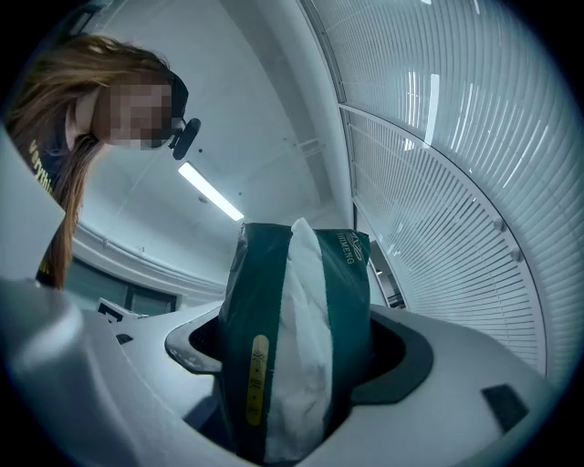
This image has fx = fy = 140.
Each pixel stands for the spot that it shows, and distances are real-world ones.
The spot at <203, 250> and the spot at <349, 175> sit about 3.22m from each other.
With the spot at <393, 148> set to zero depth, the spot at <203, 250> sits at 2.23m.
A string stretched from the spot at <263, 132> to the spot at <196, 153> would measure 1.08m.
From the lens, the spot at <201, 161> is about 1.81m away.
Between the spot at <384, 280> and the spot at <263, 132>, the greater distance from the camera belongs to the spot at <384, 280>.
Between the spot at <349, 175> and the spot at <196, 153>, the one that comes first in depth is the spot at <349, 175>.
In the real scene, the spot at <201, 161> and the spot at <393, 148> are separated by 2.46m, point to point.
